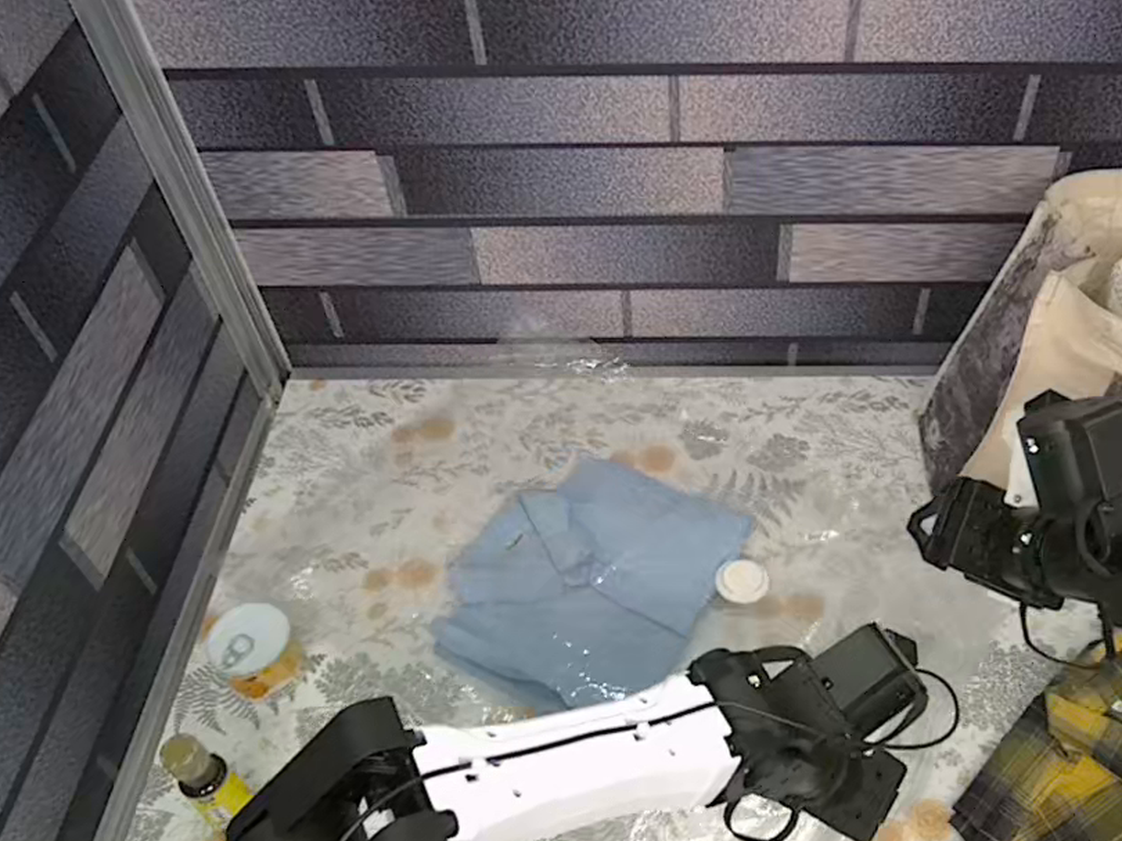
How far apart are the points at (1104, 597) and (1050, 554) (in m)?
0.073
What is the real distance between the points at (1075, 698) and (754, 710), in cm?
43.5
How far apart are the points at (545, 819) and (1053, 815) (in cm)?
51.5
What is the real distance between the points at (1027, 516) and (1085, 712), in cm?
30.2
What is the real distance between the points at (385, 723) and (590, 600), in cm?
53.7
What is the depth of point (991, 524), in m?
0.698
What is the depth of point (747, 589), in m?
0.990
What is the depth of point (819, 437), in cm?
117.7
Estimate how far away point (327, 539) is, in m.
1.082
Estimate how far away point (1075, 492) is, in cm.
60.2
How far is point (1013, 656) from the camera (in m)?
0.993
